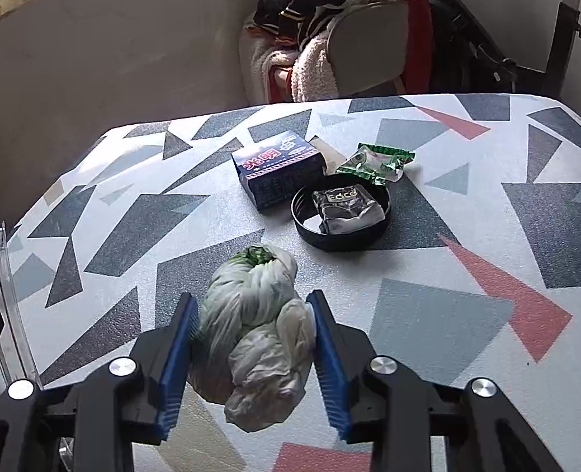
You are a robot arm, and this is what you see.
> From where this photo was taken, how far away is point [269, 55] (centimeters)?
98 cm
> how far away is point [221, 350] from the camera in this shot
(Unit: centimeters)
10 cm
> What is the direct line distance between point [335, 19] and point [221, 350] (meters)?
0.87 m
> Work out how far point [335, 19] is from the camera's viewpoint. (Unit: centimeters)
74 cm
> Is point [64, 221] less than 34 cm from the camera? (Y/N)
N
